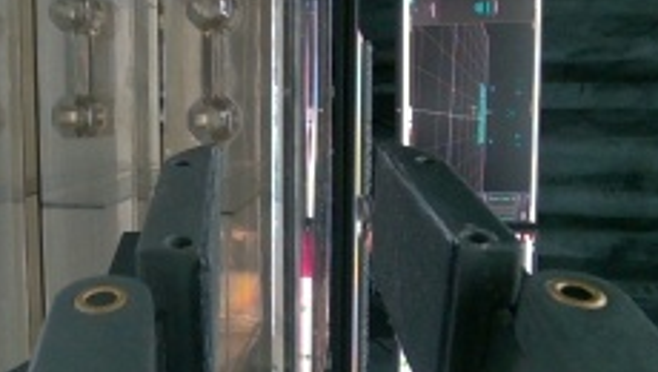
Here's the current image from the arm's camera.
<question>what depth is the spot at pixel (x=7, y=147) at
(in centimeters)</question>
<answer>The spot at pixel (x=7, y=147) has a depth from the camera of 15.1cm.</answer>
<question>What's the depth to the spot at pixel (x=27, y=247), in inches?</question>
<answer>In this image, the depth of the spot at pixel (x=27, y=247) is roughly 6.1in.</answer>
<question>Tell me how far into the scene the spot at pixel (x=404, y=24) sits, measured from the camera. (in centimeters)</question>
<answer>In camera coordinates, the spot at pixel (x=404, y=24) has a depth of 155.8cm.</answer>
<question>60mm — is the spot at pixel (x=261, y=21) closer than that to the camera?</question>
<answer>no</answer>
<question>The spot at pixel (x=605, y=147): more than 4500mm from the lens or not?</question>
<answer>no</answer>
